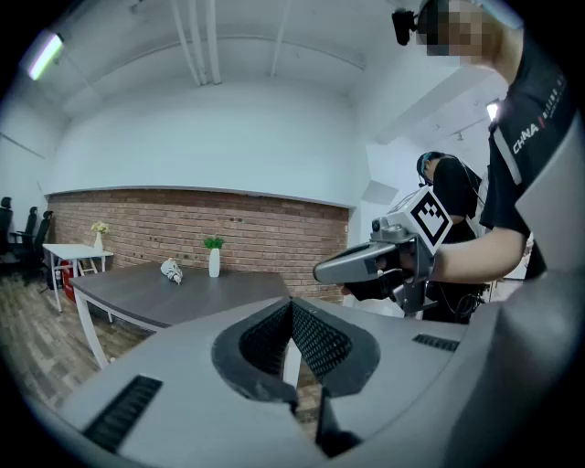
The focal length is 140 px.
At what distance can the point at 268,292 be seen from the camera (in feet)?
2.480

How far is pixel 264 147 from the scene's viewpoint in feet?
3.679

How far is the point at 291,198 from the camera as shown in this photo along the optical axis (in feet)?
3.952

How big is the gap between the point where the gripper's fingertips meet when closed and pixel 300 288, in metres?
1.239

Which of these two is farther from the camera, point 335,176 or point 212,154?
point 335,176

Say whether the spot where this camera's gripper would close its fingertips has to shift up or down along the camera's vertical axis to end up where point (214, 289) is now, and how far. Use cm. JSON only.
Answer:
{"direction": "down", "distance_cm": 26.6}

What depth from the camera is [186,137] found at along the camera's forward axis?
96.3 cm

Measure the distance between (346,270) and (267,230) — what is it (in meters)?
1.108

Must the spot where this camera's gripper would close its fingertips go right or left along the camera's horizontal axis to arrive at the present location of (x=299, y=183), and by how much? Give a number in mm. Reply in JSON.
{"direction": "right", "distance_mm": 56}

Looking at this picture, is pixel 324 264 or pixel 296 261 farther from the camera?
pixel 296 261

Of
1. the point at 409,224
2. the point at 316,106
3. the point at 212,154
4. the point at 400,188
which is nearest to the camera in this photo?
the point at 409,224

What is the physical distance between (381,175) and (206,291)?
5.304ft

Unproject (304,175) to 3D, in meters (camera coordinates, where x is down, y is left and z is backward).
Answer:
(-0.504, -0.114, -1.185)

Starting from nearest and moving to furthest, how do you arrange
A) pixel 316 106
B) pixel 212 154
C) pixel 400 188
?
1. pixel 212 154
2. pixel 400 188
3. pixel 316 106

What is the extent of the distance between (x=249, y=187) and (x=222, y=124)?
2.435 ft

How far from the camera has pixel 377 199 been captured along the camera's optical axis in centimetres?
124.6

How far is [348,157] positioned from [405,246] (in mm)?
1514

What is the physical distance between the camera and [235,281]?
85.8 centimetres

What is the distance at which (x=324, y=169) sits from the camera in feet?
4.047

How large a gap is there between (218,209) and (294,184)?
0.713 m

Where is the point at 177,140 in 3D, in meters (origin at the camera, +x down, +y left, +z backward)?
(-0.875, 1.085, -0.943)

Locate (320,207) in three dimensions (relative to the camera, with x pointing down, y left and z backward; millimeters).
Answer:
(-241, -282, -1347)

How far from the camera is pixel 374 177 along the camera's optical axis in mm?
1088

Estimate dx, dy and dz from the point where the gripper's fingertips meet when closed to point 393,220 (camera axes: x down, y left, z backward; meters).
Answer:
(-0.068, -0.123, -0.045)

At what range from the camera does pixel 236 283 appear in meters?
0.821

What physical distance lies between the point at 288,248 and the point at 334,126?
1.442m

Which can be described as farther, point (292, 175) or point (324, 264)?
point (292, 175)
